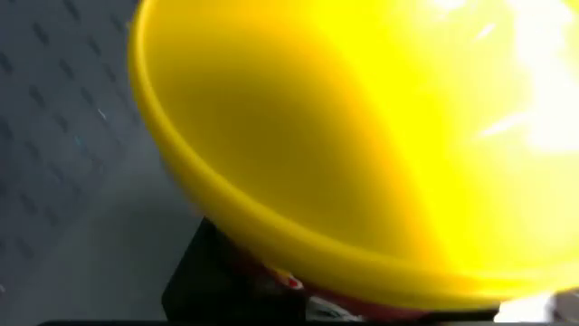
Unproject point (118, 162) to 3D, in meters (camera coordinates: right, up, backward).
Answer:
(-0.143, 0.005, -0.247)

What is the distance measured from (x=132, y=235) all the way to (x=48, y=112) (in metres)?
0.098

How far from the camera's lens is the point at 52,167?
0.661ft

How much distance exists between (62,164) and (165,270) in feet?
0.343

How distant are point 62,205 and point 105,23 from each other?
0.136 meters

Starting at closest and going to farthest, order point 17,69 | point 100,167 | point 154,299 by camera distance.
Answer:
point 17,69, point 154,299, point 100,167

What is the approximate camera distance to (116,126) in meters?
0.247

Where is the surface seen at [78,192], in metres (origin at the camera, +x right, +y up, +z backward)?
(-0.163, -0.018, -0.227)

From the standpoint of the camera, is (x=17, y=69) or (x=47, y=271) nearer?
(x=17, y=69)

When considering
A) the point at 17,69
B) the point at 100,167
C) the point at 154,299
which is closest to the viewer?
the point at 17,69

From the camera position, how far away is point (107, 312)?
196 mm

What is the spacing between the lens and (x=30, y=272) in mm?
203

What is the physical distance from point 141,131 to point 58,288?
13.4cm

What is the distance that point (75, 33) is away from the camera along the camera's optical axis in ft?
0.623

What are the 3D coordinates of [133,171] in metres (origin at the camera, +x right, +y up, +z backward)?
(-0.129, -0.002, -0.243)

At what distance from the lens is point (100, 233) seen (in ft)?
0.711

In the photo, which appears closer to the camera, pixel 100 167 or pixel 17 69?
pixel 17 69

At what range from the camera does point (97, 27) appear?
0.670 ft

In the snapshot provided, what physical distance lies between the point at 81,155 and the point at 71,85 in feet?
0.172

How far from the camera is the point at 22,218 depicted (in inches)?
7.64

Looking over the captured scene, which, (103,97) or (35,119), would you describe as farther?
(103,97)

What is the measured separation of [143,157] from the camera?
0.252 meters

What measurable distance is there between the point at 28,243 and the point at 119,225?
0.057 metres
